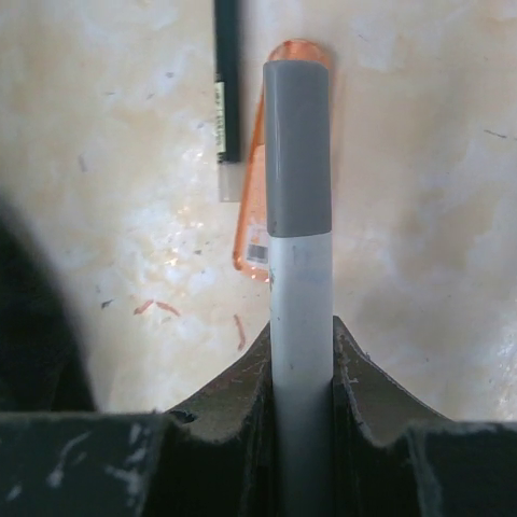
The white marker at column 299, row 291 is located 6.4 centimetres from the end effector's fingertips.
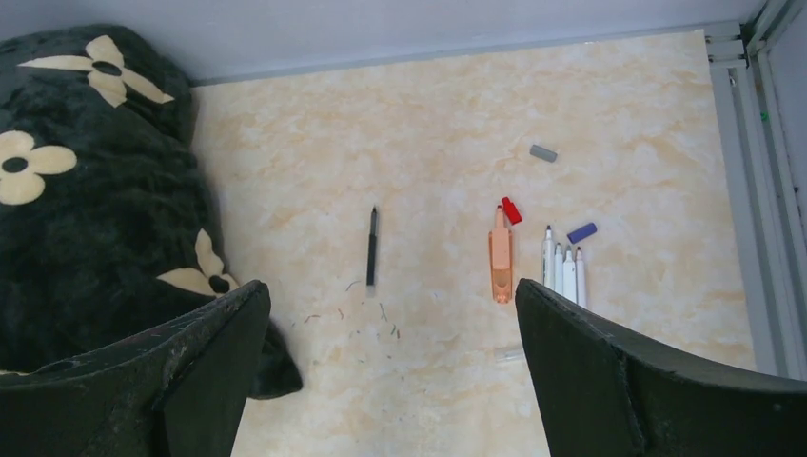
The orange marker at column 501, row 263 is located 33.6 centimetres from the end effector's fingertips.
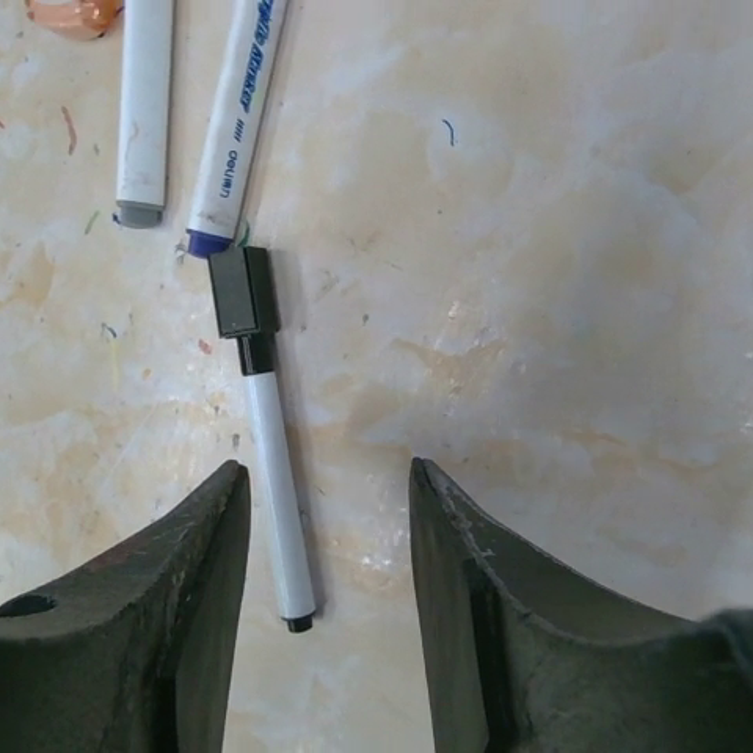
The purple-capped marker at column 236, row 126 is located 9.5 centimetres from the end effector's fingertips.
